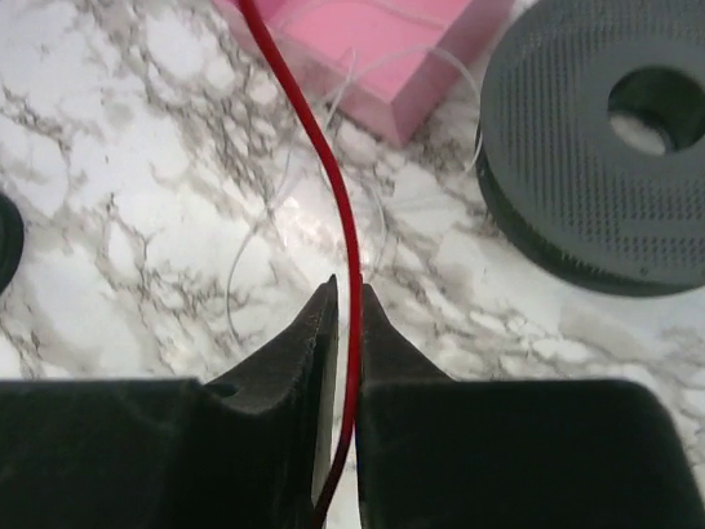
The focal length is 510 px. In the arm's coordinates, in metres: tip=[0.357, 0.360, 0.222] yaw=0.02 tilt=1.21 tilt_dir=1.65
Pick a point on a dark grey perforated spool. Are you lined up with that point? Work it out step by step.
Dark grey perforated spool: pixel (623, 219)
Spot straight below the gripper: (401, 355)
Offset right in the picture ≈ 0.127 m
Offset up in the picture ≈ 0.061 m
Picture right, in the arm's axes = (cos(yaw), sin(yaw)) = (cos(0.02), sin(0.02)) = (1.000, 0.020)
Picture up, in the arm's axes = (-sin(yaw), cos(yaw)) = (-0.020, 1.000)
Move = offset right * picture right + offset up * picture up = 0.127 * (1.000, 0.020) + 0.061 * (-0.020, 1.000) = (0.126, 0.064) m
Goal = tip + move = (0.357, 0.360) + (0.126, 0.064) = (0.483, 0.424) m
Distance to move = sqrt(0.126^2 + 0.064^2) = 0.141 m
Lined up (within 0.02 m)? 0.141 >= 0.02, so no
